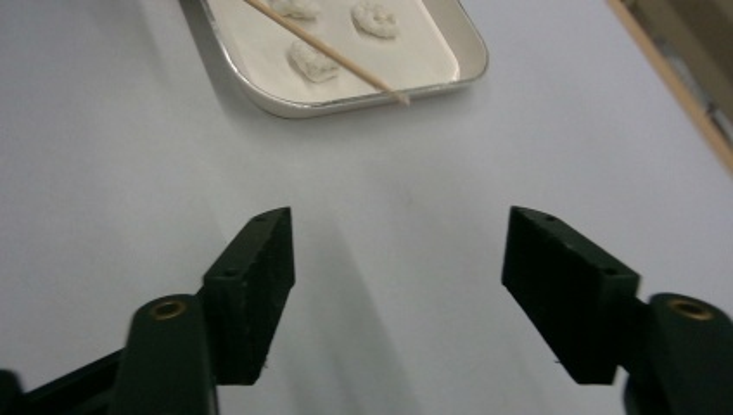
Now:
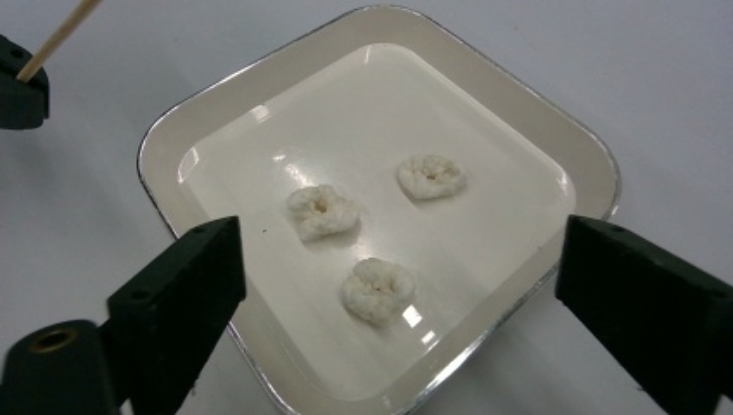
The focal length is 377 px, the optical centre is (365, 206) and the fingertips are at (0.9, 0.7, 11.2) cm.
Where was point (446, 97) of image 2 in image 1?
out of view
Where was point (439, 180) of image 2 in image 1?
[381, 22]
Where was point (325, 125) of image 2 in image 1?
out of view
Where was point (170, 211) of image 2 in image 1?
out of view
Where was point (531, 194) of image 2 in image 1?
[433, 64]
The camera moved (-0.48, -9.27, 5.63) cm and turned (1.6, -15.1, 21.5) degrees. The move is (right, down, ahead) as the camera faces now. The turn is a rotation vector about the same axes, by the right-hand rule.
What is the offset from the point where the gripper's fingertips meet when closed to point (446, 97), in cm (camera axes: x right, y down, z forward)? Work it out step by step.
Match in image 1: out of view, so can't triangulate
Estimated depth ~ 18.2 cm
Right of the camera = (x - centre x) * depth / focal length = (446 - 365) * 18.2 / 377 = 3.9 cm
Down from the camera = (y - centre y) * depth / focal length = (97 - 206) * 18.2 / 377 = -5.3 cm
From the fingertips = (right, down, depth) - fingertips = (3.9, -5.3, 18.2) - (0.9, 0.7, 11.2) = (3.0, -6.0, 7.0) cm
If I closed now, would that point be between the fingertips? no
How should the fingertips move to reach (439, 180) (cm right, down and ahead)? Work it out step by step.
Match in image 1: (381, 22)
Lens distortion: small
Without the rotation = (381, 22) rotated by (-1.6, 15.1, -21.5) degrees = (412, 19)
Parallax in y = 19 - 180 = -161 px
Pixels from centre = 19 - 206 = -187 px
Depth = (focal length * move down - pixels from centre * move ahead) / parallax = (377 * (-9.27) - (-187) * 5.63) / (-161) = (-3494.79 - (-1052.81)) / (-161) = -2441.98 / (-161) = 15.2 cm
Right of the camera = (x - centre x) * depth / focal length = (439 - 365) * 15.2 / 377 = 3.0 cm
Down from the camera = (y - centre y) * depth / focal length = (180 - 206) * 15.2 / 377 = -1.0 cm
From the fingertips = (right, down, depth) - fingertips = (3.0, -1.0, 15.2) - (0.9, 0.7, 11.2) = (2.1, -1.7, 4.0) cm
If I closed now, would that point be between the fingertips? no
